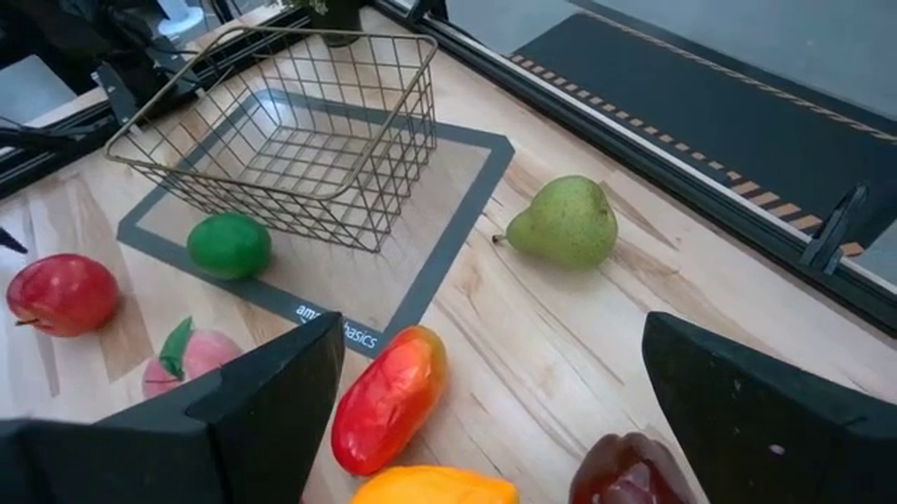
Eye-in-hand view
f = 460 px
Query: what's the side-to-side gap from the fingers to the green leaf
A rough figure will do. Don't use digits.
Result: left by two hundred twenty-three millimetres
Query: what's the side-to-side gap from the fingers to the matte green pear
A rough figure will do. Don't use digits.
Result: right by seventy-eight millimetres
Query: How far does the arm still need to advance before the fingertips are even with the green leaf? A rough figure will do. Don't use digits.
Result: two hundred nine millimetres
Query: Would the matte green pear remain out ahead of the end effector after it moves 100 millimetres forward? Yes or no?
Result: yes
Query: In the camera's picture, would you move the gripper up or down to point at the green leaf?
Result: down
